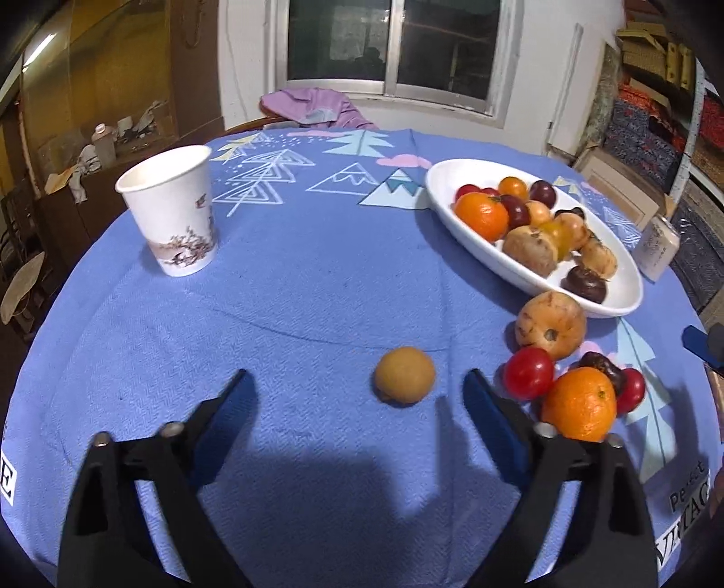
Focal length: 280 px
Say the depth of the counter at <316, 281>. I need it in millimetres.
188 millimetres

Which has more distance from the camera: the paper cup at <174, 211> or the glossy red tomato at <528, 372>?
the paper cup

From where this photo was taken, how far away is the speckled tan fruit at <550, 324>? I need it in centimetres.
13.2 centimetres

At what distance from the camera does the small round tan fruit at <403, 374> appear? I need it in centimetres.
11.9 centimetres

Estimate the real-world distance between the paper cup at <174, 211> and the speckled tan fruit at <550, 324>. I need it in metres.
0.239 metres

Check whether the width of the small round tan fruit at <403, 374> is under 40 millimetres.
yes

